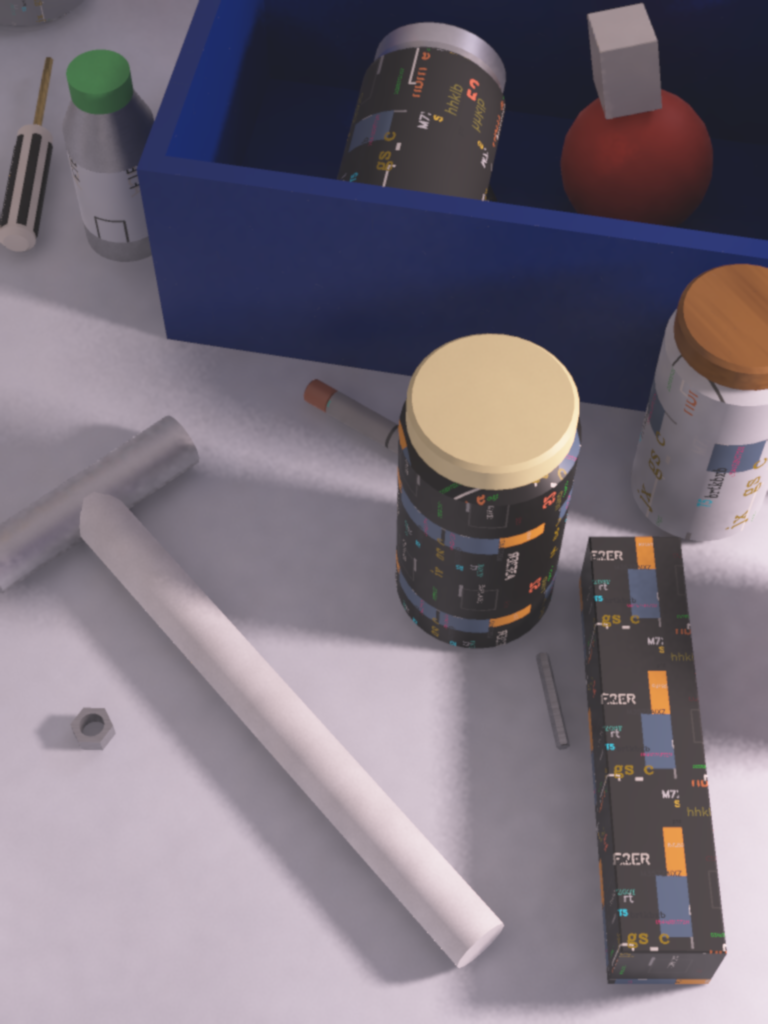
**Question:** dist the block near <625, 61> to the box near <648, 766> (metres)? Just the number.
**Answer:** 0.337

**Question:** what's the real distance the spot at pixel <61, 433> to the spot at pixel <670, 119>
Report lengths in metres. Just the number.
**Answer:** 0.334

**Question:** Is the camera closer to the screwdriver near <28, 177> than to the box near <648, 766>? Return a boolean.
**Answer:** false

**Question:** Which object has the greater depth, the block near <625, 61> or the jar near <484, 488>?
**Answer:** block

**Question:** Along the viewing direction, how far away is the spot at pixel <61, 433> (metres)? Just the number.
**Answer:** 0.774

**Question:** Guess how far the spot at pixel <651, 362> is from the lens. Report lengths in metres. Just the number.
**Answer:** 0.749

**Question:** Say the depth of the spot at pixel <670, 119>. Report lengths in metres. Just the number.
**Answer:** 0.781

